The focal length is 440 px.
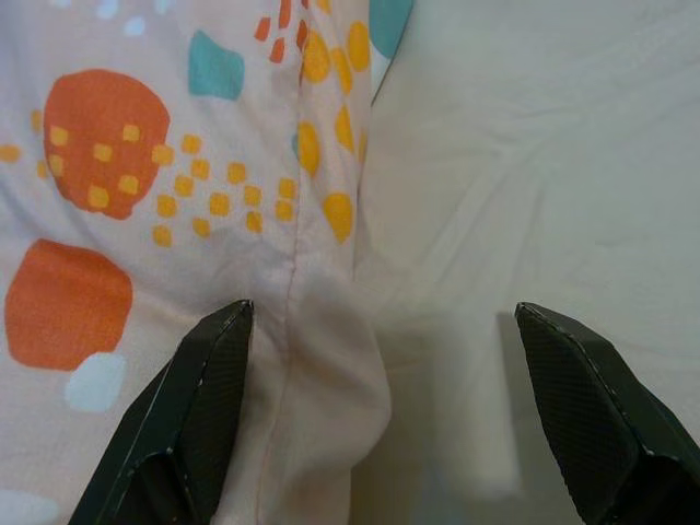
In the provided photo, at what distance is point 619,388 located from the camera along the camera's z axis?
74 mm

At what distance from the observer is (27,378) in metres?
0.099

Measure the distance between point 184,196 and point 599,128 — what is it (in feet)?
0.432

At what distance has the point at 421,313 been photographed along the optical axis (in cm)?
13.6

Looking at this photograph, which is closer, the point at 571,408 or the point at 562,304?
the point at 571,408

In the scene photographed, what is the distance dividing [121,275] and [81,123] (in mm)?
37

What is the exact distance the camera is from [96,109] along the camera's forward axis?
0.345ft

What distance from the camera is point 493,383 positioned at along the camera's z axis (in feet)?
0.396

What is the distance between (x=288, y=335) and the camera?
103mm

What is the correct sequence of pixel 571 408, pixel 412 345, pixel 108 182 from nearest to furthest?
pixel 571 408 → pixel 108 182 → pixel 412 345

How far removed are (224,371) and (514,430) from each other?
76 millimetres

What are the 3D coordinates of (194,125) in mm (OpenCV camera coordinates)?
(-38, -33, 109)

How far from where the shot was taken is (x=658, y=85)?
0.145m

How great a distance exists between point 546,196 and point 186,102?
0.108m

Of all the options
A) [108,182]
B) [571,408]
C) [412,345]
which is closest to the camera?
[571,408]

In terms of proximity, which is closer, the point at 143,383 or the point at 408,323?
the point at 143,383

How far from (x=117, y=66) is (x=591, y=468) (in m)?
0.134

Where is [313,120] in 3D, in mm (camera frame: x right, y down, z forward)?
(-9, -36, 118)

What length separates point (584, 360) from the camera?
8.1 centimetres

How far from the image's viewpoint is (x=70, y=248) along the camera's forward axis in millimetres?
102

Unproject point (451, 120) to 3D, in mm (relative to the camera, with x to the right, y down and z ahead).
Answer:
(38, -50, 162)
